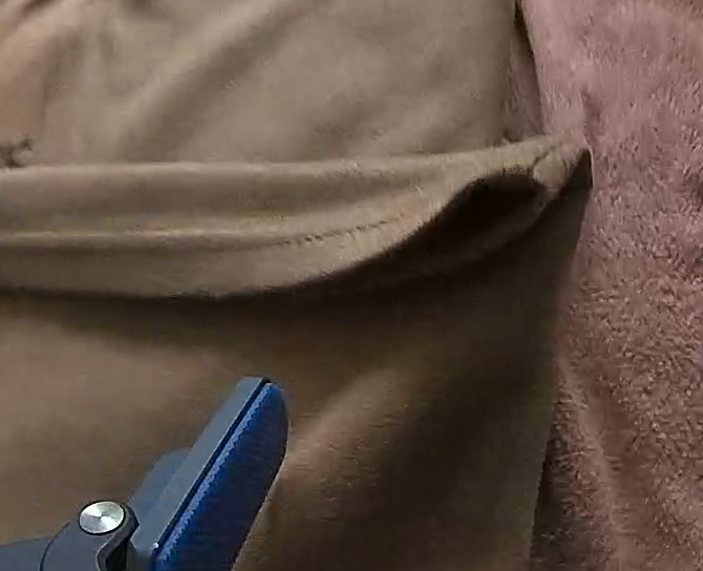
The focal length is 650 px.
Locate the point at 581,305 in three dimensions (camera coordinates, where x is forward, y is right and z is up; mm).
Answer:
(171, 62, -6)

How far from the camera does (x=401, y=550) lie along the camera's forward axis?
0.533 feet

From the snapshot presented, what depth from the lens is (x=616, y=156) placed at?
184 mm

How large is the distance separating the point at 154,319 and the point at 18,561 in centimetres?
13.1

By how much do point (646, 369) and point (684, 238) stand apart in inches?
1.61

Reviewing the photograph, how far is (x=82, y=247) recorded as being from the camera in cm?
20.4

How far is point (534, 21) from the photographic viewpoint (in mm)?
212

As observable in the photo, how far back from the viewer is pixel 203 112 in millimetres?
236

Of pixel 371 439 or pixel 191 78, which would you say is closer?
pixel 371 439

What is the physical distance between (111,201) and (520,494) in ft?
0.490

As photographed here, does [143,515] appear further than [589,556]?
No

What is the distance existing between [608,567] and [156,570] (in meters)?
0.113

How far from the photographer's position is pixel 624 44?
0.651 ft

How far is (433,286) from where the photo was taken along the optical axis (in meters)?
0.181

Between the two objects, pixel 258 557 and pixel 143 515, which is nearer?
pixel 143 515

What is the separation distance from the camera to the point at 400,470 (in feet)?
0.547

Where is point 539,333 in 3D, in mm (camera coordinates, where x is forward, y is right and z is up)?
(172, 50, -13)

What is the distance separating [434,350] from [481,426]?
0.078 feet

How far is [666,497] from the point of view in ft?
0.476

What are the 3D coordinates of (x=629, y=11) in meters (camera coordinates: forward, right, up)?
(0.203, 0.096, 0.097)

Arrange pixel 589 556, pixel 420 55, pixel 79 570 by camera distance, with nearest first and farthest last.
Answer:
pixel 79 570, pixel 589 556, pixel 420 55

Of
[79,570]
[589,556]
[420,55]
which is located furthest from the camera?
[420,55]

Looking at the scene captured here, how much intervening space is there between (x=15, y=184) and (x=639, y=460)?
21.9 cm
